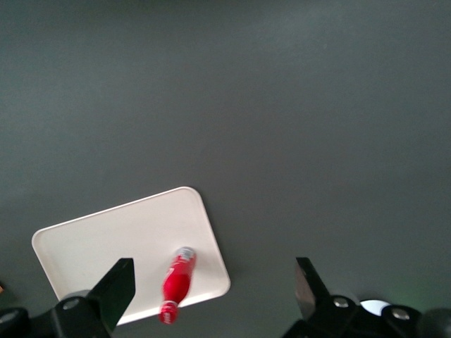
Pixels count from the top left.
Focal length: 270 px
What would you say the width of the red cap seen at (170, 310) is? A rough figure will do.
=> Roughly 3 centimetres.
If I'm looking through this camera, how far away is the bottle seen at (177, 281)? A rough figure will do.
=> Roughly 45 centimetres.
